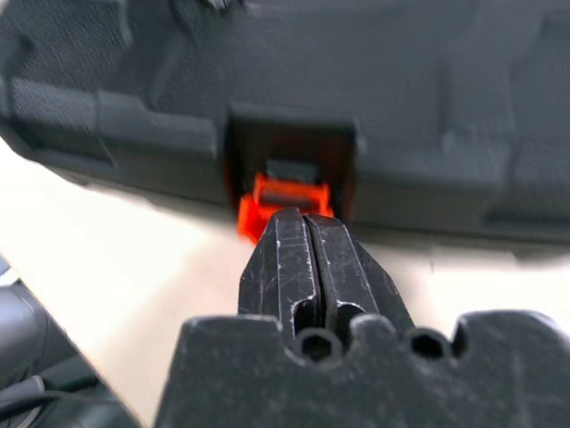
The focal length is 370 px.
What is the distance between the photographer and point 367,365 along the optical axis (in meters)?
0.048

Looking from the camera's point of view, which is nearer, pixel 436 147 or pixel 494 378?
pixel 494 378

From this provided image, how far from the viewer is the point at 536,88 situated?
9.9 centimetres

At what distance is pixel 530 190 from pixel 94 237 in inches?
6.10

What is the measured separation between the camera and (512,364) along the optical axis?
0.047 m

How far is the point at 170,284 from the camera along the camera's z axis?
0.145m

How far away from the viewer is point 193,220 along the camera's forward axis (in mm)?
154

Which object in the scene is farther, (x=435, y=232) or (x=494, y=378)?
(x=435, y=232)

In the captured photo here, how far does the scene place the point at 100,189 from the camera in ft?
0.536

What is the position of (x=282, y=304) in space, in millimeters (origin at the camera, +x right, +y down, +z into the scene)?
(0, 15, 61)

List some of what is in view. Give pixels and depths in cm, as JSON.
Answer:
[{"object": "small orange latch", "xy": [262, 208], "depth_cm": 11.1}]

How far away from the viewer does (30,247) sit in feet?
0.507

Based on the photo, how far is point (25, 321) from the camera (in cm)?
31.4

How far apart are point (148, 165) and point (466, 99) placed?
93 mm

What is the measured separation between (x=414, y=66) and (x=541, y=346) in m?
0.081

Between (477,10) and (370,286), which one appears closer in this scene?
(370,286)

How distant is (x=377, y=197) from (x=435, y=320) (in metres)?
0.057

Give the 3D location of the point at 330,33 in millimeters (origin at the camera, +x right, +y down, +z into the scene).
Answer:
(14, -55, 112)
